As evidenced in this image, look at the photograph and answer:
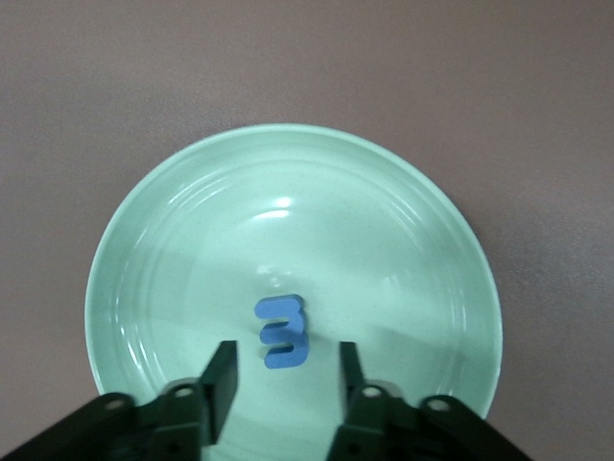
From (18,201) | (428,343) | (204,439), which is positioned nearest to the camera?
(204,439)

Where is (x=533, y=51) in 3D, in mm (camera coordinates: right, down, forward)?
(106, -87, 175)

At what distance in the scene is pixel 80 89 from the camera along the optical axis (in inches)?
7.90

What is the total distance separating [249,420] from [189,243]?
104 millimetres

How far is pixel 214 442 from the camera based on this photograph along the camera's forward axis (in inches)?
4.92

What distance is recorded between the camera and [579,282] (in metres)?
0.184

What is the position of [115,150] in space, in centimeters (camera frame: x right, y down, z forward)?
(-10.7, -4.6, 20.2)

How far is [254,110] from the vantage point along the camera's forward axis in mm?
192

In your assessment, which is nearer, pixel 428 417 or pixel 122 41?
pixel 428 417

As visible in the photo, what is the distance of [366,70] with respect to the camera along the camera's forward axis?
184 millimetres

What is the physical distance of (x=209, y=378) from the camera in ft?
0.417

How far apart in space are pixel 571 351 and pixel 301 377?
0.457ft

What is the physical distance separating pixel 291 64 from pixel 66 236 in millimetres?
158

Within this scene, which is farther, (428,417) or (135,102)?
(135,102)

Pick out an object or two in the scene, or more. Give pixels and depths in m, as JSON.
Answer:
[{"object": "green plate", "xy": [144, 240], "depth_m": 0.190}, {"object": "blue m-like letter", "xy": [284, 333], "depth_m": 0.191}]

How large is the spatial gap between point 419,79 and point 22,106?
0.215 m

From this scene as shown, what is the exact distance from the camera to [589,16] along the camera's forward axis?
171mm

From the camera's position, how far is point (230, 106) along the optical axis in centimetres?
19.3
